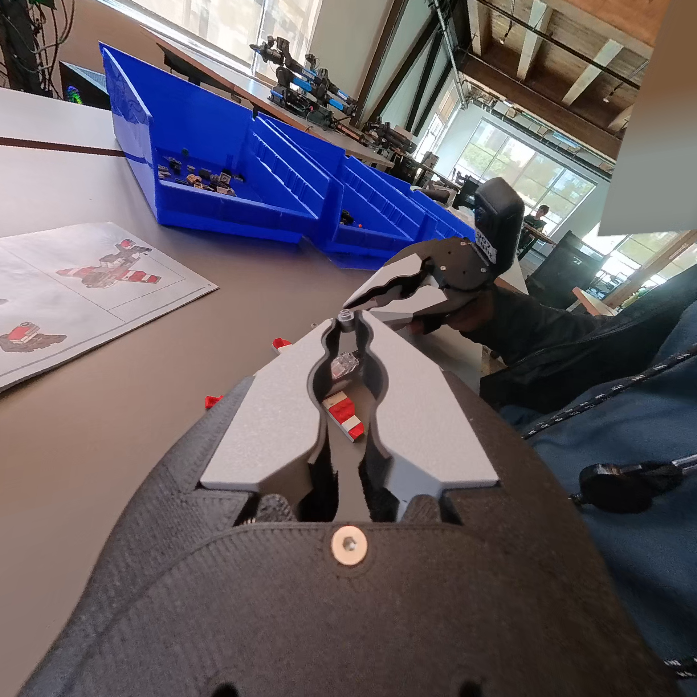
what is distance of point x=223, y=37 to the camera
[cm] 265.5 cm
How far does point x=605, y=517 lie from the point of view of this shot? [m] 0.188 m
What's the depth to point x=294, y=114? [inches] 78.7 in
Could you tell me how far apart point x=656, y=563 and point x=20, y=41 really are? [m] 1.965 m
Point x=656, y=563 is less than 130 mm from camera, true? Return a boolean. false
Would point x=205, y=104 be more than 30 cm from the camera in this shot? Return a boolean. true
